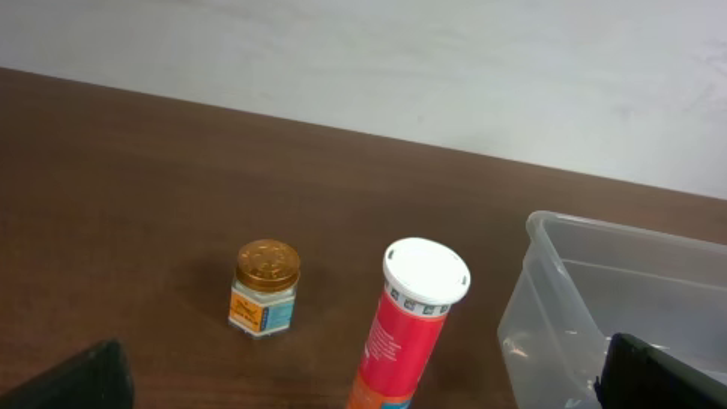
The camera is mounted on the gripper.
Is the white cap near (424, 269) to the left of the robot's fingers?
No.

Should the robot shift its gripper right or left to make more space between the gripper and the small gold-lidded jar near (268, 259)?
right

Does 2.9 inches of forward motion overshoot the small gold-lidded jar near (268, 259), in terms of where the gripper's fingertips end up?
No.

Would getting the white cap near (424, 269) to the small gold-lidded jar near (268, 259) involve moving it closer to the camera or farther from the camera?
farther

